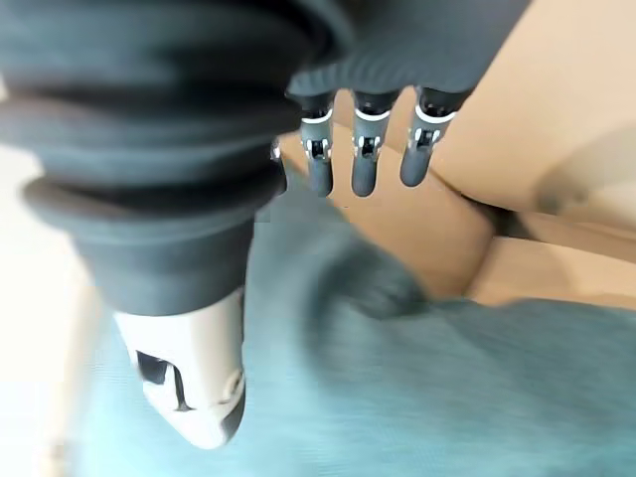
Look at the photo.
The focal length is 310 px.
Question: Would you say the spot at 230,60 sits under 2 cm away from the camera? Write 1 for yes and 0 for no.
Answer: 0

Question: Would you say the spot at 126,208 sits under 2 cm away from the camera? Write 1 for yes and 0 for no.
Answer: 0

Question: Would you say the spot at 136,180 sits under 9 cm away from the camera? Write 1 for yes and 0 for no.
Answer: 1

Question: Would you say the spot at 282,149 sits under 20 cm away from the camera? Write 1 for yes and 0 for no.
Answer: 0

Question: Would you say the spot at 341,51 sits under 8 cm away from the camera? Write 1 for yes and 0 for no.
Answer: 1

Question: Would you say the spot at 127,297 sits under 10 cm away from the camera? Write 1 for yes and 0 for no.
Answer: 1

Question: Please give distance of the spot at 341,51 from the spot at 282,149. Give it in centimetres. Number only.
Answer: 20.1

